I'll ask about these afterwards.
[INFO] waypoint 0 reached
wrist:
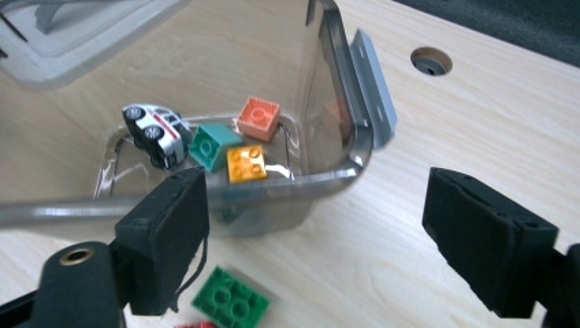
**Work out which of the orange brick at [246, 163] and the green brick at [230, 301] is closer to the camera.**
the green brick

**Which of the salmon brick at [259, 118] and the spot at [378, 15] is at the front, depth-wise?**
the salmon brick at [259, 118]

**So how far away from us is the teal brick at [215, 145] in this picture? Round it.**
0.27 metres

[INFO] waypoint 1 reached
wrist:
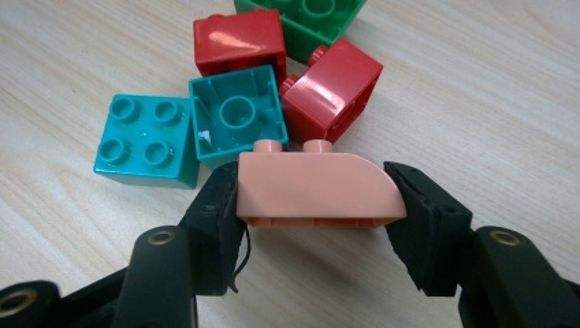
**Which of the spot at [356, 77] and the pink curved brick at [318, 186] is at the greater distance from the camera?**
the spot at [356, 77]

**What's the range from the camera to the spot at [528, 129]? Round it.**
0.13 metres

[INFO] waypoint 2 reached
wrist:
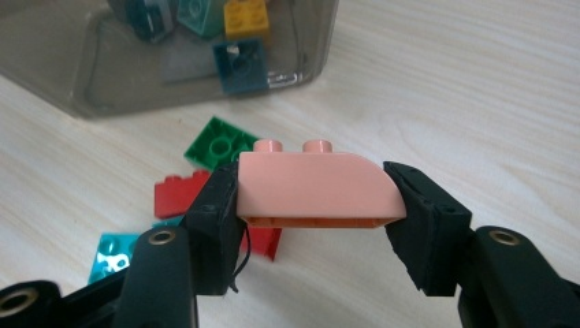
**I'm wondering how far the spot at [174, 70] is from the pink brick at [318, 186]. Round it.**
0.19 metres

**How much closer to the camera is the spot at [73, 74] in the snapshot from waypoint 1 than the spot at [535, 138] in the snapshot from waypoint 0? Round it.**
0.16 metres

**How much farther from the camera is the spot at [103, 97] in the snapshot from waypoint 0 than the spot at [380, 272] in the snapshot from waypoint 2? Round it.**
0.13 metres

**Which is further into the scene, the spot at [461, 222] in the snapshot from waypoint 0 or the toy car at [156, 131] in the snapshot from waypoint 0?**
the toy car at [156, 131] in the snapshot from waypoint 0

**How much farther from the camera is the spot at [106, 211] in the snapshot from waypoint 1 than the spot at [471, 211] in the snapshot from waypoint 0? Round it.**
0.04 metres

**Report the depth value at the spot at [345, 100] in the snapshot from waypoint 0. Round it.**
0.16 metres

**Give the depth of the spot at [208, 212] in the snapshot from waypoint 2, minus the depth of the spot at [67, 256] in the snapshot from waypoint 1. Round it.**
-0.05 metres

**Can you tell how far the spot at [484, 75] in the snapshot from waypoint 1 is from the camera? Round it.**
0.13 metres

